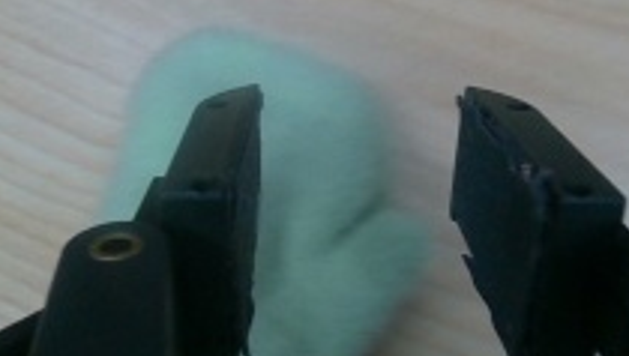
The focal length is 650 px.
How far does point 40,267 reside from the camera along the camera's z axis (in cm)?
16.7

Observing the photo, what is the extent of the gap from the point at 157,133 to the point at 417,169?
0.225 ft

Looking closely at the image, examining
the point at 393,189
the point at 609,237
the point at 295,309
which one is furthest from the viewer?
the point at 393,189

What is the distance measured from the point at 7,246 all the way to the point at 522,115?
13.8cm

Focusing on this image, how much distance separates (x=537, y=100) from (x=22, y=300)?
146 mm

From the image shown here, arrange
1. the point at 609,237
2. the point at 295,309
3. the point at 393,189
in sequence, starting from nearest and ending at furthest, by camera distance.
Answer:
the point at 609,237
the point at 295,309
the point at 393,189

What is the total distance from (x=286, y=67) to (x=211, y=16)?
0.048 metres

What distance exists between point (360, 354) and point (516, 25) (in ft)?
0.343

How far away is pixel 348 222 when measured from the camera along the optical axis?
15.0cm

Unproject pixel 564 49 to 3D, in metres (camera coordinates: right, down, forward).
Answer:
(0.071, -0.037, 0.185)

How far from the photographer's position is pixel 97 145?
178 mm

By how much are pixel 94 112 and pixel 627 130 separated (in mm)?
147

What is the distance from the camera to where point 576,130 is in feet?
0.582

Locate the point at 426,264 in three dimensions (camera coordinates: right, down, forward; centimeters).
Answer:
(2.8, 2.1, 16.5)

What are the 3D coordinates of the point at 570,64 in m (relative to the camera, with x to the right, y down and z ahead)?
(0.072, -0.032, 0.184)

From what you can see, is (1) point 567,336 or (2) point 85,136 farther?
(2) point 85,136

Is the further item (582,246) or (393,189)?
(393,189)

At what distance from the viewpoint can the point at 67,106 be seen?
182mm

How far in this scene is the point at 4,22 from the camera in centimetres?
19.1

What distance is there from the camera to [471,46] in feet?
0.611

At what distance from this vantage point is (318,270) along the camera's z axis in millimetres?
148

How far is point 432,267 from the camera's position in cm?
16.6

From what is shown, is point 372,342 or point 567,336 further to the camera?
point 372,342
